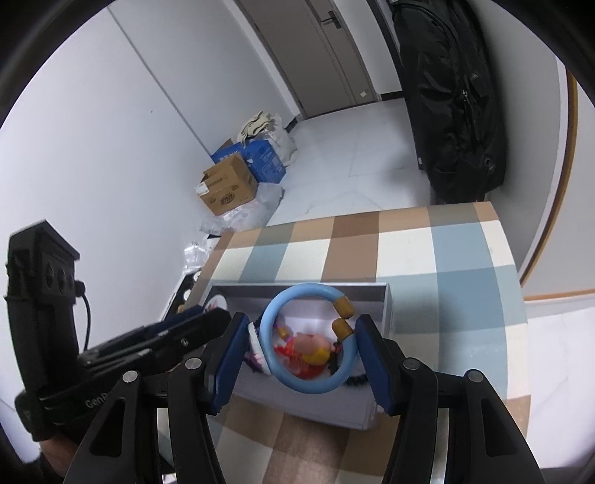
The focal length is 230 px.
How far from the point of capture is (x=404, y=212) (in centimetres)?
26.3

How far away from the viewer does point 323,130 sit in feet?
5.716

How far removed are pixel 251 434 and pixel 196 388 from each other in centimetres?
16.4

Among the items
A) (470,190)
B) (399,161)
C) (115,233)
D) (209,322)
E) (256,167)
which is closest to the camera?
(209,322)

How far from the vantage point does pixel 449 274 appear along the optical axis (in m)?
0.189

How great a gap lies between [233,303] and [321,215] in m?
0.830

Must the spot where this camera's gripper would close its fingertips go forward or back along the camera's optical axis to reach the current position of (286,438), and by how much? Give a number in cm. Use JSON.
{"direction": "forward", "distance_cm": 2.7}

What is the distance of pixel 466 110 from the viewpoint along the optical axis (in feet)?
0.731

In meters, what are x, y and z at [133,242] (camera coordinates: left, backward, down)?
(0.763, -0.824, -0.076)

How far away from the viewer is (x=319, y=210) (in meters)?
1.055

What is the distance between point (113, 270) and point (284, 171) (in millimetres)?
1173

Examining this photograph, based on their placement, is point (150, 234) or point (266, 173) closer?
point (150, 234)

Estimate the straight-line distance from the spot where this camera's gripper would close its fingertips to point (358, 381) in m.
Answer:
0.084

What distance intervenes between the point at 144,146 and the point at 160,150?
0.324ft

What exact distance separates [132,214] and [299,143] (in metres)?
1.425

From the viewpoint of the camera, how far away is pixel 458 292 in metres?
0.174

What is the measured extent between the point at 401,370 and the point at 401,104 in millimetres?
2234

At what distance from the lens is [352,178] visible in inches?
43.92

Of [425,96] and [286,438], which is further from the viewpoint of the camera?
[425,96]

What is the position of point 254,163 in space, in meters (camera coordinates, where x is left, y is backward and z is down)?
(0.277, -1.187, -0.536)

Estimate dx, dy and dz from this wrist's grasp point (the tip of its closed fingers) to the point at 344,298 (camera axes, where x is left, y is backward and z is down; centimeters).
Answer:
(-2.1, 1.0, -1.6)

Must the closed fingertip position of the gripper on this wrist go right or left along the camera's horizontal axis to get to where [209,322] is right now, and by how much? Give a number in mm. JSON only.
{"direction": "left", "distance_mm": 61}

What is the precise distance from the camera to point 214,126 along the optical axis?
1232 mm

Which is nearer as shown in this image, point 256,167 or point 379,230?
point 379,230

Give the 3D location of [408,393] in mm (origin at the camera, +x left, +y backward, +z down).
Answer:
(-35, -61, 45)

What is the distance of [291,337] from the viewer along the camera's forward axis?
0.706ft

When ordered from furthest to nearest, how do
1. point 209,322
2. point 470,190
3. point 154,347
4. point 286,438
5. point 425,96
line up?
point 470,190, point 425,96, point 286,438, point 209,322, point 154,347
